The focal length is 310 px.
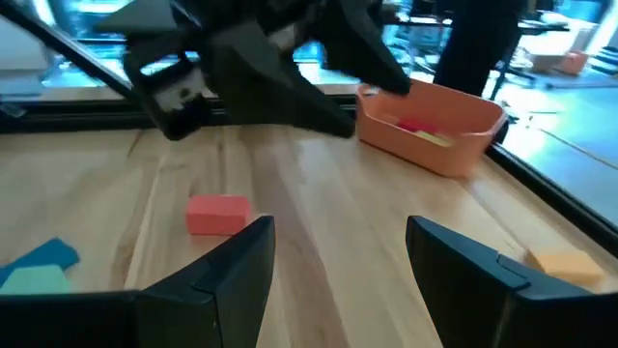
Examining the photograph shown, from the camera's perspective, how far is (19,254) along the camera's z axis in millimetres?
284

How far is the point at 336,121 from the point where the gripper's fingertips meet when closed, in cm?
6.1

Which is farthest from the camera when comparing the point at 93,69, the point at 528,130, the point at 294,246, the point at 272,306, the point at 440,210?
the point at 528,130

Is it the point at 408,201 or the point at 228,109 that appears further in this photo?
the point at 408,201

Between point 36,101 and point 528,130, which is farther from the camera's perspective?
point 528,130

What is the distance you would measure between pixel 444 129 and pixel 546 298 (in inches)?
20.65

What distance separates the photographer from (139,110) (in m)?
0.491

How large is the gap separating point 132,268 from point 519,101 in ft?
12.461

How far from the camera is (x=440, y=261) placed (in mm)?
82

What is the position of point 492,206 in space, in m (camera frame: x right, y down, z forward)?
(0.227, 0.040, 0.400)

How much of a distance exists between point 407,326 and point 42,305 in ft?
0.888

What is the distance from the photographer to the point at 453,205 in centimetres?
39.3

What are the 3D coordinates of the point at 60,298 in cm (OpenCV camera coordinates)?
(-2.9, 1.4, 3.6)

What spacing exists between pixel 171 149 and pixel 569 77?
511.8 centimetres

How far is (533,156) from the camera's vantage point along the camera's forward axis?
2.342 metres

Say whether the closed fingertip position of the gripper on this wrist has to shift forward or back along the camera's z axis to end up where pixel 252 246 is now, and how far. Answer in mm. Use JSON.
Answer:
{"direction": "back", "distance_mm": 28}

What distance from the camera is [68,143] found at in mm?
437

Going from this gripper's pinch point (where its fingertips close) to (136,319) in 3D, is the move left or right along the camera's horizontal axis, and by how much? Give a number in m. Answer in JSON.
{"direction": "left", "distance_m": 0.032}

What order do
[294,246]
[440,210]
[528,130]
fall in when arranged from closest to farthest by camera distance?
1. [294,246]
2. [440,210]
3. [528,130]

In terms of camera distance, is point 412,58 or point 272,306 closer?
point 272,306

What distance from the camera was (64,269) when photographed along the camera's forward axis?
0.887 ft

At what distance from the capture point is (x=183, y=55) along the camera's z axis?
0.542ft

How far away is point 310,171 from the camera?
0.430 m

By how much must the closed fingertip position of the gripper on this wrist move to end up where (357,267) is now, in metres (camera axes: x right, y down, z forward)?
(0.030, 0.070, 0.195)

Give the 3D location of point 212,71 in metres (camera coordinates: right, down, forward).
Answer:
(-0.051, -0.052, 0.157)

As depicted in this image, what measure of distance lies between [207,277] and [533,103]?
395.7cm

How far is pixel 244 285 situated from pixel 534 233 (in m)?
0.399
